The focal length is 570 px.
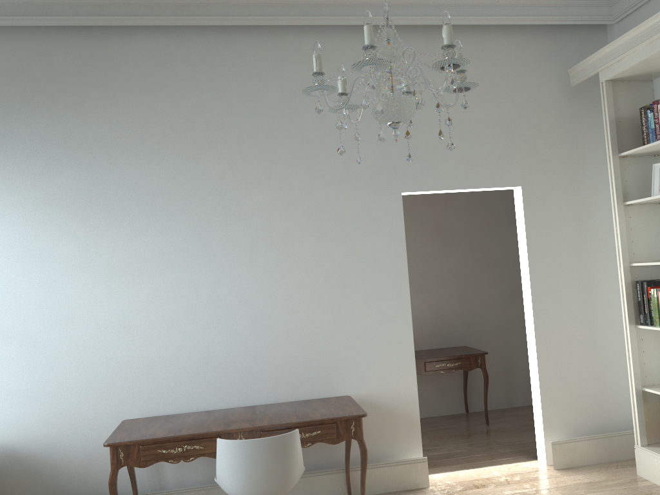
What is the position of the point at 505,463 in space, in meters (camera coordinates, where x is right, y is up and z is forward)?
(1.28, -1.57, 4.16)

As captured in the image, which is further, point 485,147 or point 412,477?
point 485,147

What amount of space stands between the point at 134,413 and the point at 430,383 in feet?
9.87

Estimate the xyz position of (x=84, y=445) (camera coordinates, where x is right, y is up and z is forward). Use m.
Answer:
(-1.54, -1.24, 3.59)

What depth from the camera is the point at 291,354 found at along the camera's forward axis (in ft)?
12.5

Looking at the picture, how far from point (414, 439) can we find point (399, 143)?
206 centimetres

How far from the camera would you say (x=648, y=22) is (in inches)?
131

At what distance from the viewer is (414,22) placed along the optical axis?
400 cm

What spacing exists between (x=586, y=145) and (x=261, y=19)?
253cm

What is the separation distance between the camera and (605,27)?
14.2 feet

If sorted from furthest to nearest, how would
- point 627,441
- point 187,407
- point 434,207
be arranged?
point 434,207, point 627,441, point 187,407

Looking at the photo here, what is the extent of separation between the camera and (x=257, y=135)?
3.88 meters

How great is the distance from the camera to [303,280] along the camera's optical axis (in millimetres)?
3866

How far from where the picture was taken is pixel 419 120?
407 centimetres

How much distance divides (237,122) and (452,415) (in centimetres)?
355

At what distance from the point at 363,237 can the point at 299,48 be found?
138 cm

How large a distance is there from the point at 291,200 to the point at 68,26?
1.83 m

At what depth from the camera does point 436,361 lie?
16.7ft

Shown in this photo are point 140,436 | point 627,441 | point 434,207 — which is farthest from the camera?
point 434,207

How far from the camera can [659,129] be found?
362cm

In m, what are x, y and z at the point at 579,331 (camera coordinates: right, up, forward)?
(1.81, -0.61, 4.16)

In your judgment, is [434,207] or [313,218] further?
[434,207]

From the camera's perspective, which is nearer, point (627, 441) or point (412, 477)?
point (412, 477)
